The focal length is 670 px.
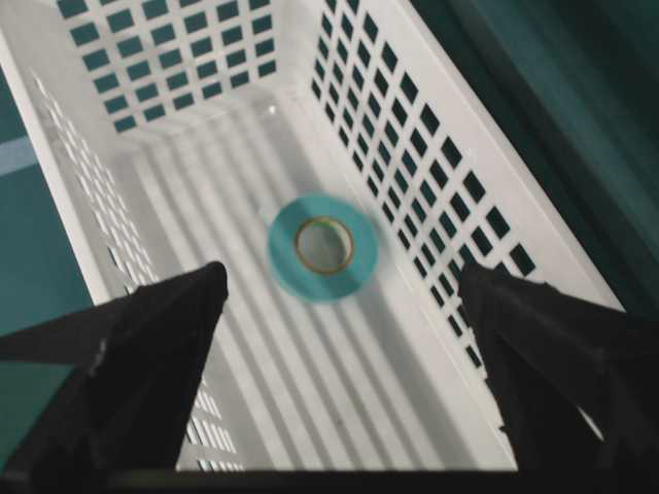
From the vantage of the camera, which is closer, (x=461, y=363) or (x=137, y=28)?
(x=137, y=28)

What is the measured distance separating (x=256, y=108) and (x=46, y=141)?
165 mm

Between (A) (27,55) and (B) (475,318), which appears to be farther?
(A) (27,55)

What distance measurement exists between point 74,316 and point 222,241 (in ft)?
0.734

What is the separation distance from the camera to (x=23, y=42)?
0.241 meters

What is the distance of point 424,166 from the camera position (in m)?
0.266

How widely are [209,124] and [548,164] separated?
7.17 inches

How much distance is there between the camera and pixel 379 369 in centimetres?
31.3

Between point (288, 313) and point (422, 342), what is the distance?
6.5cm

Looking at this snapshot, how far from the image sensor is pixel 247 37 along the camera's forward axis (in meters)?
0.322

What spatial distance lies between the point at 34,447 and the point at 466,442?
0.826 feet

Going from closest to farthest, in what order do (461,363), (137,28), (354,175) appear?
(137,28) → (461,363) → (354,175)

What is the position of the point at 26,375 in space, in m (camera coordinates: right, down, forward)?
(-0.039, 0.015, 0.086)

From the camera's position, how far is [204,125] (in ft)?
1.171

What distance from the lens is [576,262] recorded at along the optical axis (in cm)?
20.4

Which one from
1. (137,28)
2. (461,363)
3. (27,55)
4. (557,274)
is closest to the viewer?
(557,274)

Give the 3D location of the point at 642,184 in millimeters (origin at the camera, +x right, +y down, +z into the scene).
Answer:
(153, -35, 325)

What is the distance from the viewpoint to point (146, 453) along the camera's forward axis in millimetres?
118

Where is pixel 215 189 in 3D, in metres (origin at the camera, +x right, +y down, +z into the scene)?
(-0.057, -0.034, 0.344)

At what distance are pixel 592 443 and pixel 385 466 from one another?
19.0 centimetres

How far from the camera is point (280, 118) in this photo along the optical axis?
0.361 meters

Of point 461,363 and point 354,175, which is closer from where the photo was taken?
point 461,363

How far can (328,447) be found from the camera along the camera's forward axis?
299 mm
